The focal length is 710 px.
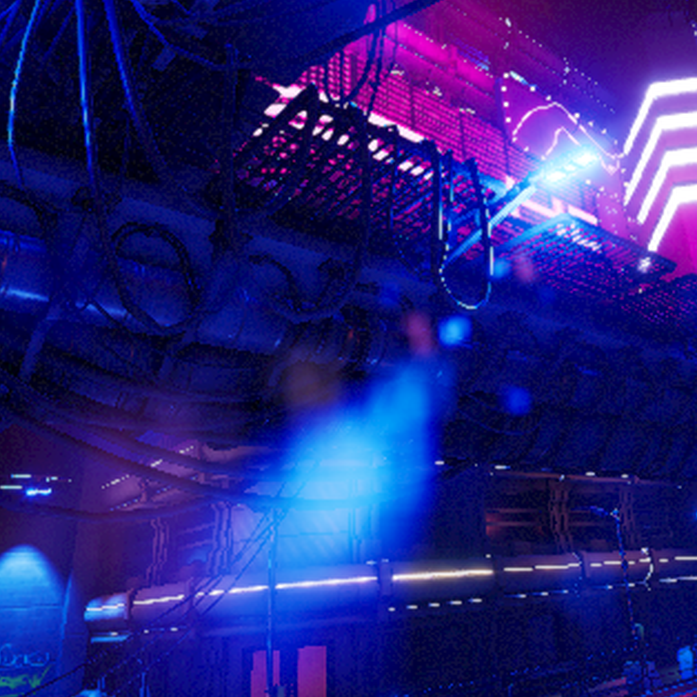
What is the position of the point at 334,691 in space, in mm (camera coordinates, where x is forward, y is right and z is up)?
(22495, -215, -10156)

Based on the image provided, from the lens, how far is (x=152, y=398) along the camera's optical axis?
9984 mm

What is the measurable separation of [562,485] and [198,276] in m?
24.1

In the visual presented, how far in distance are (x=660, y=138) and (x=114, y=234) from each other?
38820 mm

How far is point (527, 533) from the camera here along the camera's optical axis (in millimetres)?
28687

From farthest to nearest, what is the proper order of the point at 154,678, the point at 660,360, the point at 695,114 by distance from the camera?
the point at 695,114 > the point at 154,678 > the point at 660,360

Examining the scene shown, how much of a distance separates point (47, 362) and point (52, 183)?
2.29 m

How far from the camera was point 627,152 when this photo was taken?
41.7m

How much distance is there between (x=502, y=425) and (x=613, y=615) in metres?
21.5

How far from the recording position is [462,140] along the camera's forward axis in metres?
30.3

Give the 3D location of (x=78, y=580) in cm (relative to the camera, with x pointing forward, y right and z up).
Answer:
(3144, -1027, -903)

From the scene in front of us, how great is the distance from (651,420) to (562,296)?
5412mm

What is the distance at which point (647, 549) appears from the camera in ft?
102

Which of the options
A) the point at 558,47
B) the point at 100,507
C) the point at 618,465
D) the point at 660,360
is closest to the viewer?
the point at 660,360

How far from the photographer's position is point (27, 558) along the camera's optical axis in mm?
31225

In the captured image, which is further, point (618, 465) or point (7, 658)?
point (7, 658)

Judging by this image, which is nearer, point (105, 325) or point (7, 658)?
point (105, 325)

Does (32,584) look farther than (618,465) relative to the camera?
Yes

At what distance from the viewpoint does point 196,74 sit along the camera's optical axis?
6801 mm

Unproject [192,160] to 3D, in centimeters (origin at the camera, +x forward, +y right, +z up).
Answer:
(1961, -399, 504)

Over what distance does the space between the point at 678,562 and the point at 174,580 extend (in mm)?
21892

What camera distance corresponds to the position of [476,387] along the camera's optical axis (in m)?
12.1

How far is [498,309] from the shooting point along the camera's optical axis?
11.4 meters
